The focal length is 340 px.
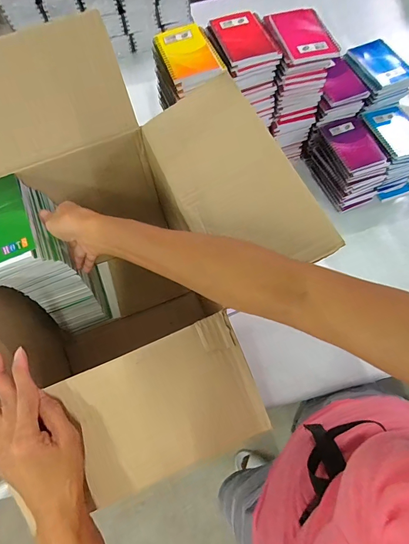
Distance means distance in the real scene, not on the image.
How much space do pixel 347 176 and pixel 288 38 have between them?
11.07 inches

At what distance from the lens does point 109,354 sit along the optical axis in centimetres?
66.5

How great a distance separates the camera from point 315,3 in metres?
1.10

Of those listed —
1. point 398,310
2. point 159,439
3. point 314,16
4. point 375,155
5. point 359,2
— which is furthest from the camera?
point 359,2

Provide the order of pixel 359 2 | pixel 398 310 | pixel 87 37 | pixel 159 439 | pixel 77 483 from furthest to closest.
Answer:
pixel 359 2
pixel 87 37
pixel 159 439
pixel 77 483
pixel 398 310

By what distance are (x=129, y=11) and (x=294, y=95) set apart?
0.66 metres

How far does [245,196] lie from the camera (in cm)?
39.7

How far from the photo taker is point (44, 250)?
1.482ft

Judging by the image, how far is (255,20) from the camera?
24.28 inches

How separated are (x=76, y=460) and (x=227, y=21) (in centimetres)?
72.6

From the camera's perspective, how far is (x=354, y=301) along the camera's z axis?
0.857 feet

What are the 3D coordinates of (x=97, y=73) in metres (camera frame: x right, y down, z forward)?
(-0.139, -0.260, 0.442)

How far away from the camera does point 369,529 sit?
0.727 feet

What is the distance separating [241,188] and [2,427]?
350mm

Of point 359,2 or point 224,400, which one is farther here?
point 359,2

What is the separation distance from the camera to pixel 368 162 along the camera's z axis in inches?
26.96

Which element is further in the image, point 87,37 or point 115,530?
point 115,530

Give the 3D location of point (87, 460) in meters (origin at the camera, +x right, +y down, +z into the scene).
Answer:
(-0.122, 0.198, 0.352)

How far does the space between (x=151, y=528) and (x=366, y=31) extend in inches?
72.31

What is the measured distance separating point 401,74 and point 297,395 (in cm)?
68.5

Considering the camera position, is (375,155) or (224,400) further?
(375,155)

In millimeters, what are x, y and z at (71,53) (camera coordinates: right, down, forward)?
(-165, -273, 424)

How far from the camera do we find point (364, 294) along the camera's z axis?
263 millimetres
